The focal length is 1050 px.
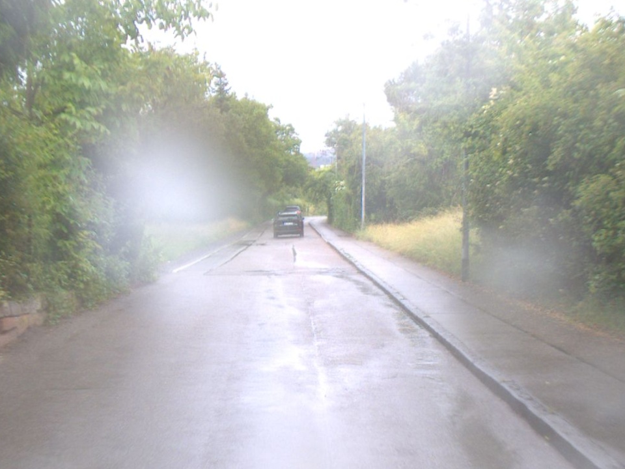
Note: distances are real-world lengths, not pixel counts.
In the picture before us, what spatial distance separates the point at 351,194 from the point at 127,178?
40028mm

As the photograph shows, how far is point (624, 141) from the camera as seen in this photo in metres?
11.5

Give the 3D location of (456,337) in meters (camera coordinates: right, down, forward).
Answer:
(1.66, 1.14, 12.14)

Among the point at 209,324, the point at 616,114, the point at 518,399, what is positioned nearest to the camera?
the point at 518,399

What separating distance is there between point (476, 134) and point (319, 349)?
8.07 m

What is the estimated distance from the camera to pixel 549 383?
8776 mm

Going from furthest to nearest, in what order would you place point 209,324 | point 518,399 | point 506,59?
point 506,59 → point 209,324 → point 518,399

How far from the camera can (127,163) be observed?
2074 cm

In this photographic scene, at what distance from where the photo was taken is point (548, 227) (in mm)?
14374

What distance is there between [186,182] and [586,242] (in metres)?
58.0

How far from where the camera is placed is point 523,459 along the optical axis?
6.79m

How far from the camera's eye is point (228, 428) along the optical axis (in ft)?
25.1

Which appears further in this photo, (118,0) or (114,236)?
(114,236)

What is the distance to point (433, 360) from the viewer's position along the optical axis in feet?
36.4

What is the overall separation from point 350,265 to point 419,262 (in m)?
2.19

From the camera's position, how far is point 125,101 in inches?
610

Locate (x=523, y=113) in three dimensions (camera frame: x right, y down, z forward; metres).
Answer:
(2.55, -1.39, 12.67)

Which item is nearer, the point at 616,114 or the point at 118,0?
the point at 616,114

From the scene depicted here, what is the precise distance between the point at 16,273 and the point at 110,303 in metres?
4.60

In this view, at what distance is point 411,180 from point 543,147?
35457mm

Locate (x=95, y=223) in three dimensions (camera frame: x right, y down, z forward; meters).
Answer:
(-3.32, -0.17, 16.10)

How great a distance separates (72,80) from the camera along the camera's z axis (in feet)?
47.7

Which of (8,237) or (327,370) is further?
(8,237)
